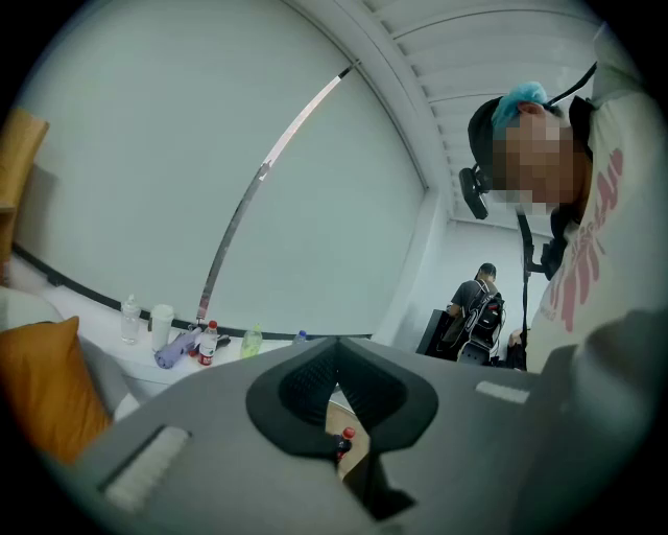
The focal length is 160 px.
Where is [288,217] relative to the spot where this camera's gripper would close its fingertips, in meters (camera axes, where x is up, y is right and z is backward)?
(0.294, -0.258, -0.690)

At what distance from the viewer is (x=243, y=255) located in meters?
0.689

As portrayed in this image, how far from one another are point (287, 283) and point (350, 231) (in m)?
0.572

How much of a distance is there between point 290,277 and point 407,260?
151.8 centimetres

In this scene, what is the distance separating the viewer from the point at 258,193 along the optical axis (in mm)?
668

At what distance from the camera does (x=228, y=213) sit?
1.972 ft

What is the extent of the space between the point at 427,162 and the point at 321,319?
2.077 meters

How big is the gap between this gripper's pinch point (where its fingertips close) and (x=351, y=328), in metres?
1.445

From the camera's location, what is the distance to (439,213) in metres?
2.002

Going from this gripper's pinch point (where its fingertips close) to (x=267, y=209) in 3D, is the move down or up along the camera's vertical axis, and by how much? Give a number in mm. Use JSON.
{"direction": "up", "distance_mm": 317}

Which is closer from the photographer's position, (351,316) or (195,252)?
(195,252)

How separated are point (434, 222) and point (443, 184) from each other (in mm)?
592

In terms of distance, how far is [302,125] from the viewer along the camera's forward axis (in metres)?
0.702

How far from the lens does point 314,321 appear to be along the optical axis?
109.3 cm

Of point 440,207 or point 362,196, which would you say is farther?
point 440,207

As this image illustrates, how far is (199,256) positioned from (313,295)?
2.264ft

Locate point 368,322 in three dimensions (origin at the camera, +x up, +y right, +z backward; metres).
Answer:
(-0.639, 0.358, -1.625)

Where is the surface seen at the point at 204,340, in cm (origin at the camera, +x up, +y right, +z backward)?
(-29.5, -50.4, -46.4)

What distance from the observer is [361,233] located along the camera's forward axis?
4.003ft

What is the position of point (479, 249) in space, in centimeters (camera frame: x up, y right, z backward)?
(24.1, 246.8, -215.3)

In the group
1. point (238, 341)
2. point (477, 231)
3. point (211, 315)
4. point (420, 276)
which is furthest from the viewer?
point (477, 231)

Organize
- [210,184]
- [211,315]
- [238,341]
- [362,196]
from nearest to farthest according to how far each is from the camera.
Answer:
1. [210,184]
2. [211,315]
3. [238,341]
4. [362,196]

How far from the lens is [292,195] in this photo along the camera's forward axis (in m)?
0.784

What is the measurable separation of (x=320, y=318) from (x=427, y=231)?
1.662 m

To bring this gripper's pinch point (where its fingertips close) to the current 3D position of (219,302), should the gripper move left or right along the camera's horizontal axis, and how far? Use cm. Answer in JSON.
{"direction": "left", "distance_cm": 56.6}

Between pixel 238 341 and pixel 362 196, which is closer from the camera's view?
pixel 238 341

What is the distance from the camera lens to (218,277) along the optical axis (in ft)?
2.063
